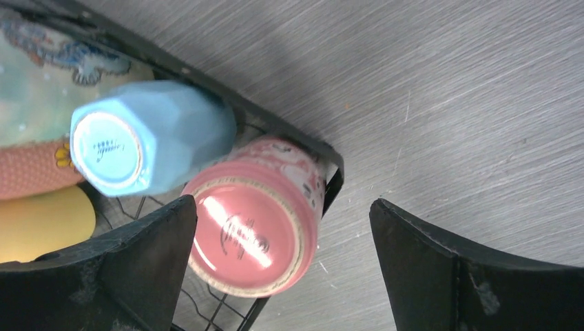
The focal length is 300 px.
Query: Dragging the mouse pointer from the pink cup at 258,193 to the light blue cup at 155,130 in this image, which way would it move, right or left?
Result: left
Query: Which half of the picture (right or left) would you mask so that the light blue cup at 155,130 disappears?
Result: left
